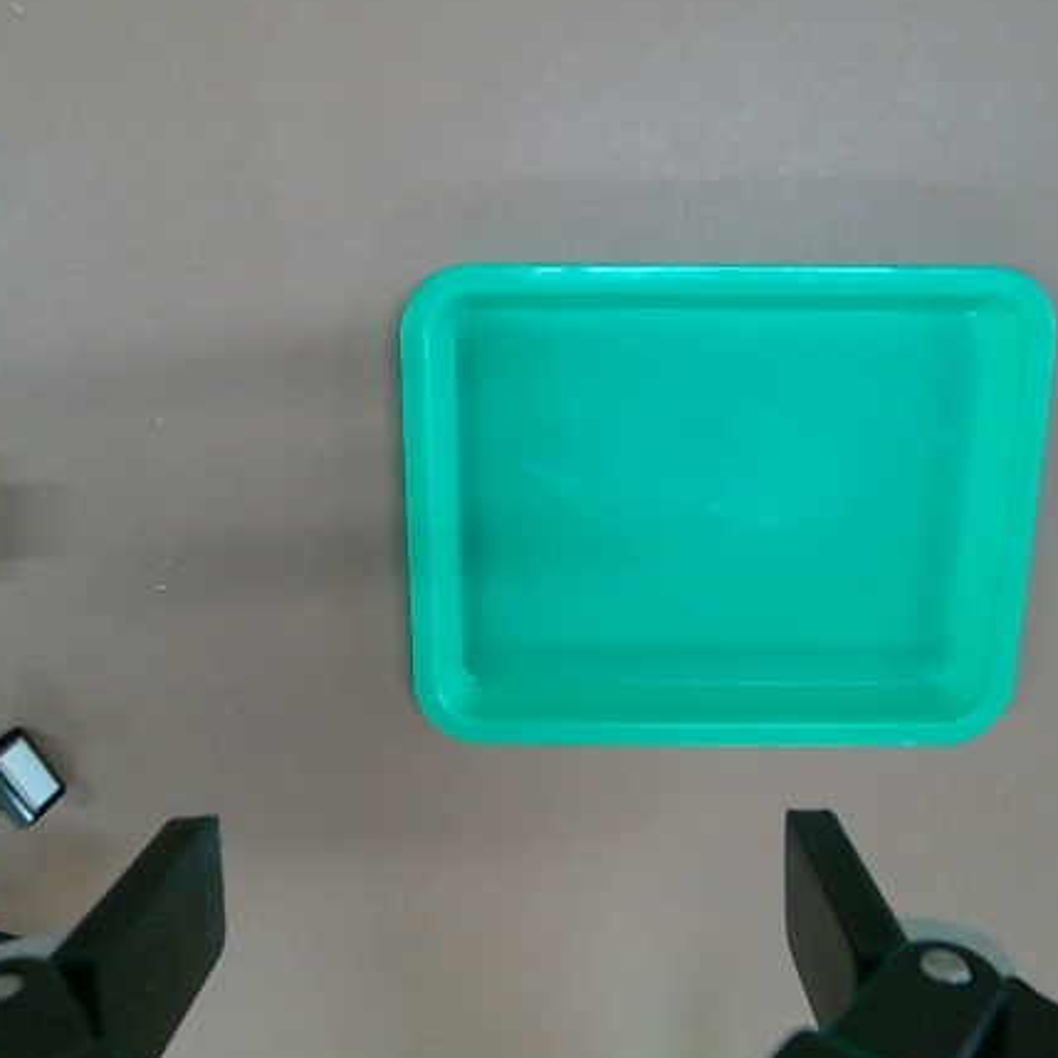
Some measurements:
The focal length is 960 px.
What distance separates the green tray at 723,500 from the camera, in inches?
21 in from the camera.
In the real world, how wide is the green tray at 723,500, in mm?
Somewhere near 329 mm.
